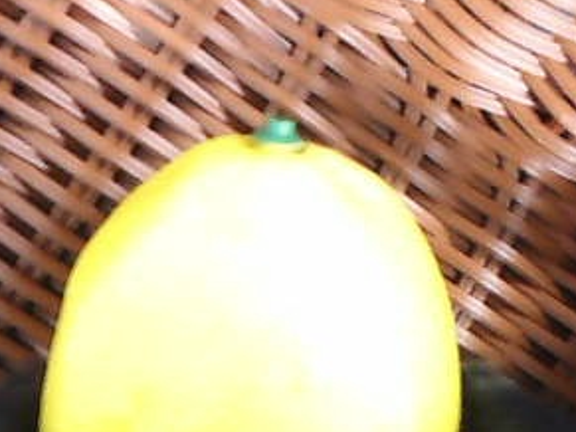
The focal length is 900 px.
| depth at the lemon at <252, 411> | 10.4 centimetres. |
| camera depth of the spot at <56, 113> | 15.3 centimetres. |
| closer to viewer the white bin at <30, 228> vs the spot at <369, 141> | No white bin visible. |
